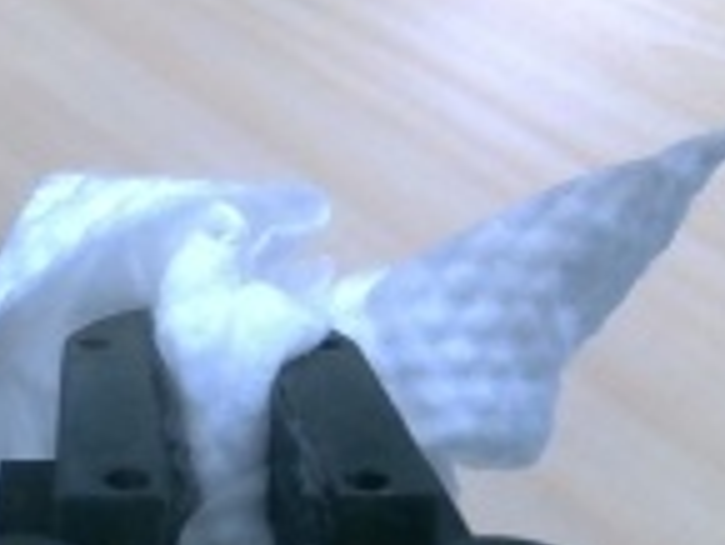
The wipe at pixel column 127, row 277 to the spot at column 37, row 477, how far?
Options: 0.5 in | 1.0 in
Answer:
1.0 in
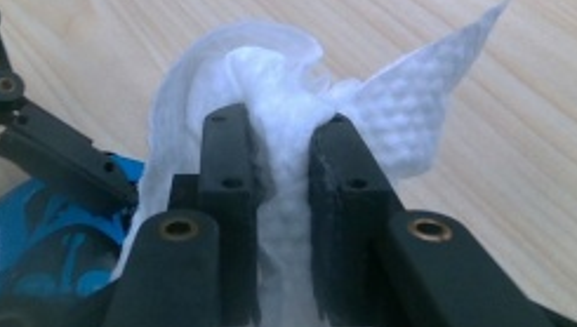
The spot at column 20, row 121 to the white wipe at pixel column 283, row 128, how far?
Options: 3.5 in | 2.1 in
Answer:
3.5 in
